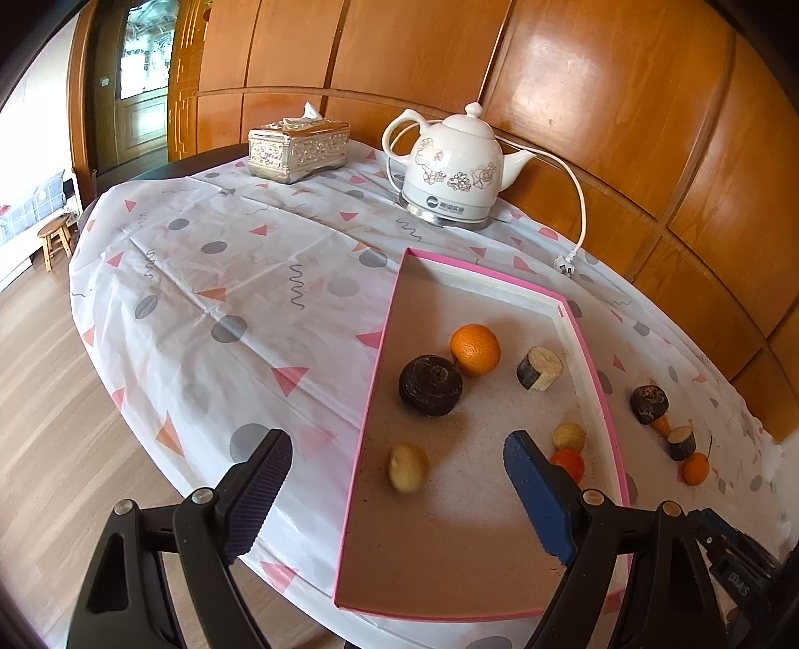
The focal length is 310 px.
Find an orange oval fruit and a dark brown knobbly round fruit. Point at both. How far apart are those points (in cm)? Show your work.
Orange oval fruit: pixel (475, 352), depth ≈ 20.9 cm
Dark brown knobbly round fruit: pixel (431, 382), depth ≈ 19.2 cm
Gap across the image ≈ 3.8 cm
Depth gap = 20.9 - 19.2 = 1.7 cm
Total distance = √(gap across the image² + depth gap²) = √(3.8² + 1.7²) = 4.2 cm
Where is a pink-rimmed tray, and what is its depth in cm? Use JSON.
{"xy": [453, 550], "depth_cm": 14.3}
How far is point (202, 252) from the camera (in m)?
0.277
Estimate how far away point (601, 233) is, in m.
0.427
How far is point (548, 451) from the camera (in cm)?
20.0
